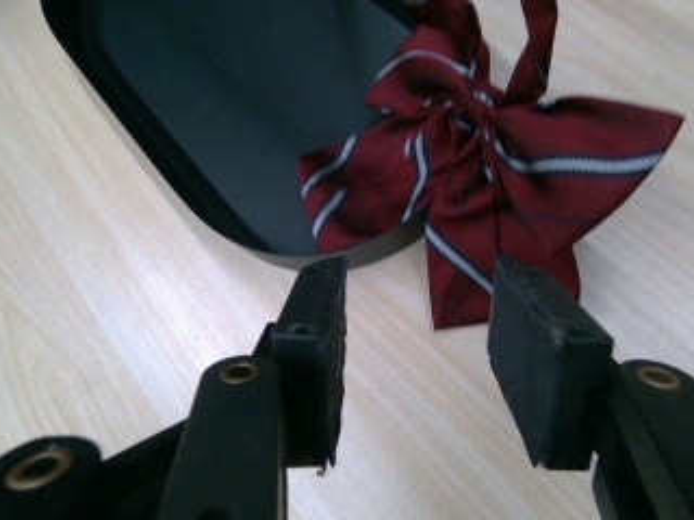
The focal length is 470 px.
What depth would a depth sensor at the camera report for the tray at 237,120? Round it. Tell me briefly.

Maybe 26 centimetres.

Quick one: depth of the spot at pixel 276,120? Round it. Tell me briefly.

Around 25 centimetres.

Does the spot at pixel 480,109 appear deeper in the image than the spot at pixel 27,113? Return a boolean.

false

